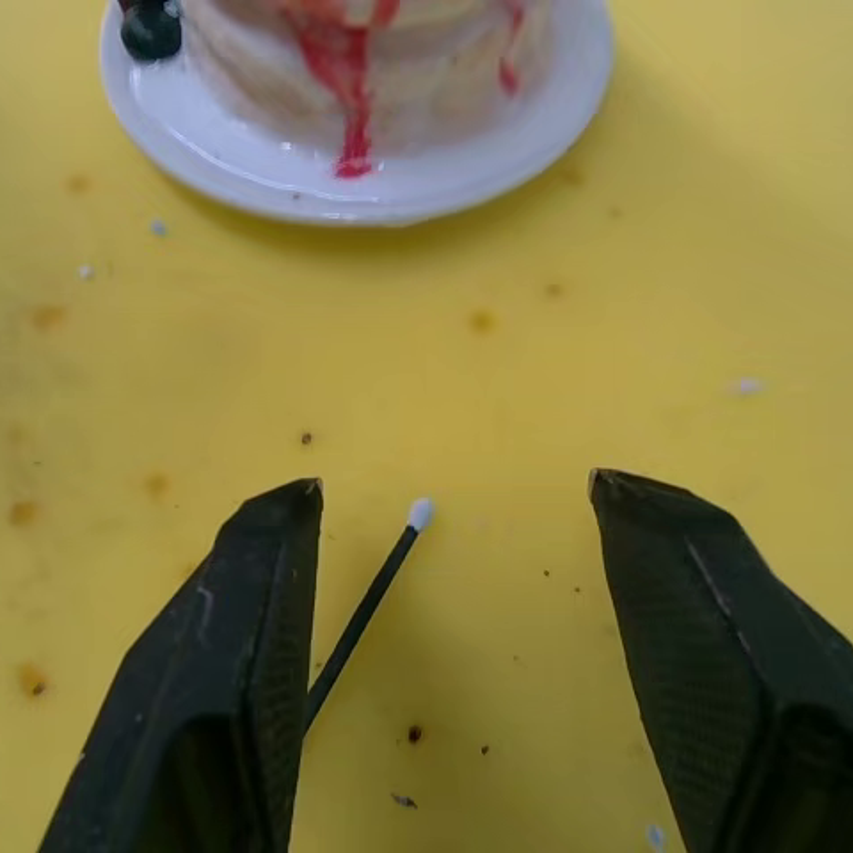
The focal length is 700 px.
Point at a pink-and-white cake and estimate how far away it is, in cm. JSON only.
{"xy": [358, 79], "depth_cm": 13.3}
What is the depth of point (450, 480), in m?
0.13
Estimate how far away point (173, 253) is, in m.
0.15
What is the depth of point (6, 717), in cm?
11.7
